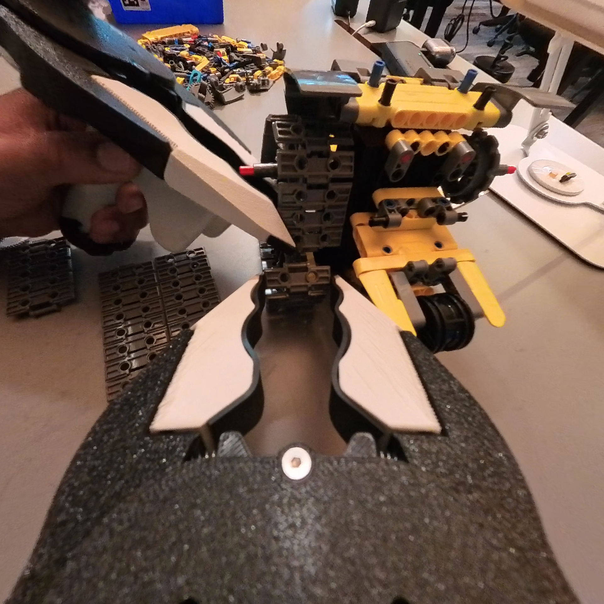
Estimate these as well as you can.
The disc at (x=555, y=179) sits 0.295 meters from the camera.
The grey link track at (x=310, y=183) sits 0.123 meters from the camera.
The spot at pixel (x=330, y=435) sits 0.155 meters from the camera.
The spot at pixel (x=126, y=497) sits 0.050 meters from the camera.
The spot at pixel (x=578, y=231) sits 0.267 meters from the camera.
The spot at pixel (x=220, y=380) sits 0.074 meters from the camera.
